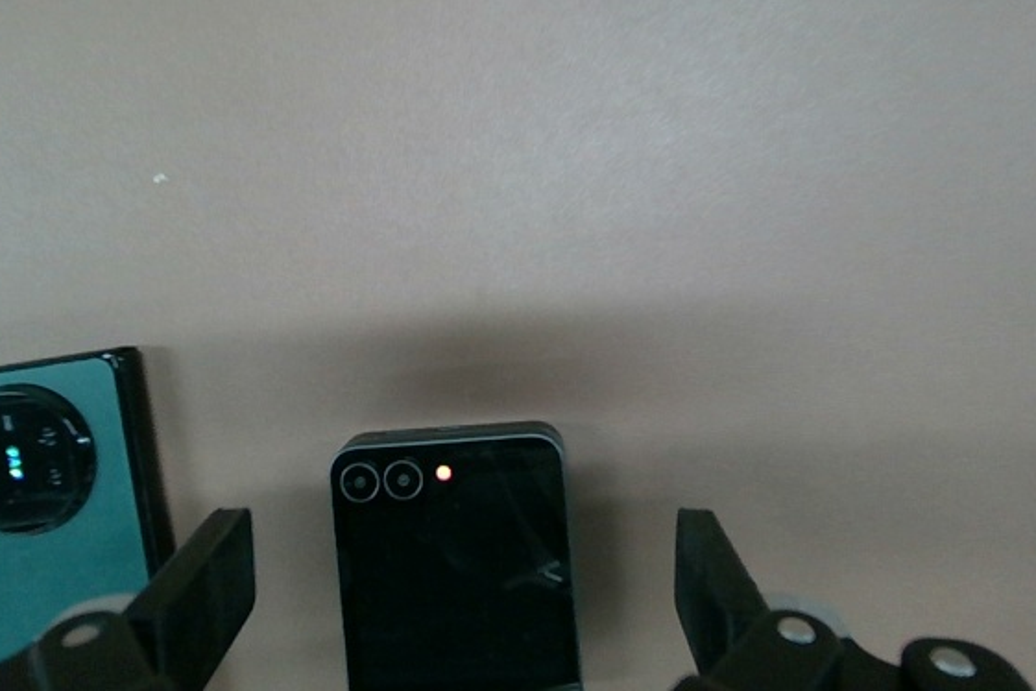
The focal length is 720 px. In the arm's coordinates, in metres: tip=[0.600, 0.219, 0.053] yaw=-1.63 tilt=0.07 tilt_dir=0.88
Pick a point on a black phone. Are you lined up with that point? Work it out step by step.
Black phone: pixel (453, 516)
Going straight down, the gripper lands at: (485, 455)
Gap right in the image ≈ -0.009 m
Gap up in the image ≈ -0.018 m
Image right, in the arm's axes = (cos(yaw), sin(yaw)) = (cos(-1.63), sin(-1.63)) = (-0.059, -0.998)
Image up, in the arm's axes = (-sin(yaw), cos(yaw)) = (0.998, -0.059)
Move = gap right × image right + gap up × image up = -0.009 × (-0.059, -0.998) + (-0.018) × (0.998, -0.059) = (-0.017, 0.010) m
Target = tip + move = (0.600, 0.219) + (-0.017, 0.010) = (0.583, 0.229) m
Length of the move = √((-0.017)² + 0.010²) = 0.01972 m
Lined up (within 0.02 m)? 0.01972 < 0.02, so yes
